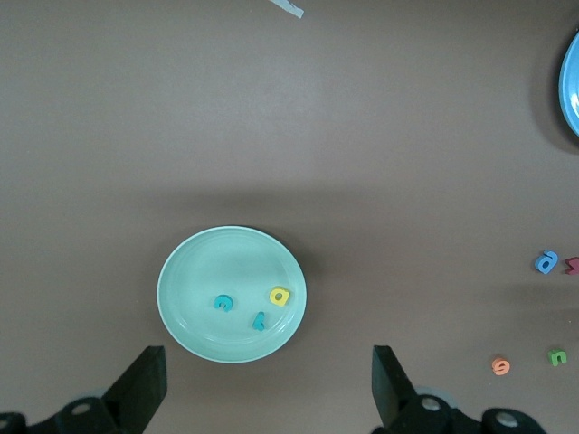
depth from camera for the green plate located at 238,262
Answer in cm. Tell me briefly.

The green plate located at 238,262 lies at roughly 48.0 centimetres from the camera.

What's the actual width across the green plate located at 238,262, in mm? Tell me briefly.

The breadth of the green plate located at 238,262 is about 197 millimetres.

